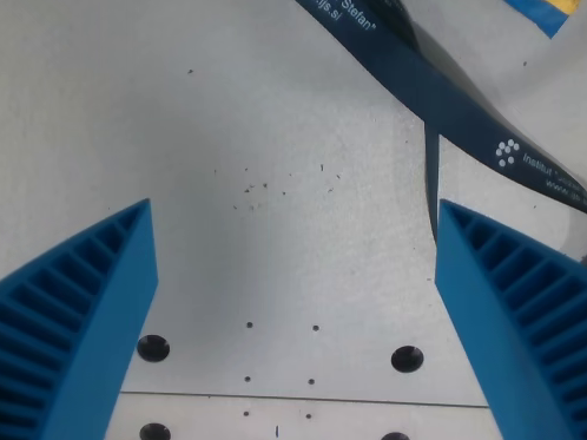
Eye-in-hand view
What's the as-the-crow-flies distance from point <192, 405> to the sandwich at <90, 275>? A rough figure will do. sandwich not found
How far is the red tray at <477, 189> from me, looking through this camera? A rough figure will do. not visible
Where in the image do you see the dark navy printed fabric lanyard, and how far from the camera (in centimeters)? <436, 94>, 32 centimeters
Where in the image do you see a pale grey table, and how far from the camera (in centimeters)? <96, 94>, 34 centimeters
